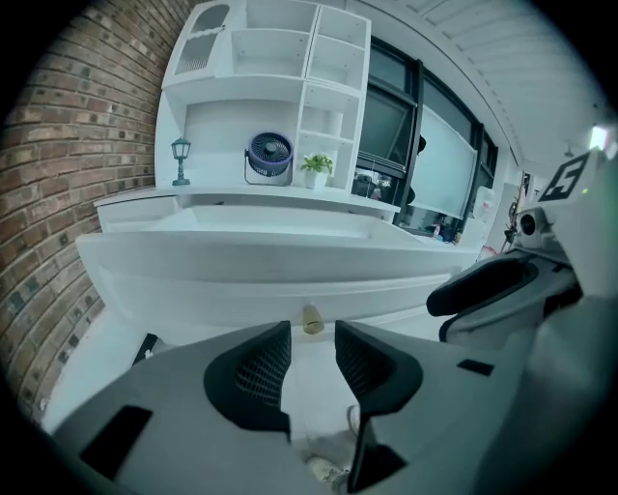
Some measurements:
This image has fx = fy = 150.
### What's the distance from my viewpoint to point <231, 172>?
I'd estimate 0.80 meters.

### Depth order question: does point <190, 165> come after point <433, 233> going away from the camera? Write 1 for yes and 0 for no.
0

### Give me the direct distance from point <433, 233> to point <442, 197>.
Estimated: 0.54 meters.

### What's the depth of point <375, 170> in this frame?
The camera is 1.27 meters from point <375, 170>.

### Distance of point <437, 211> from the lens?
Roughly 1.69 meters.

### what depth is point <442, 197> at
I'd estimate 1.61 meters.

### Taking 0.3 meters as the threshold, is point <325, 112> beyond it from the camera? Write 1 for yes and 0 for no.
1

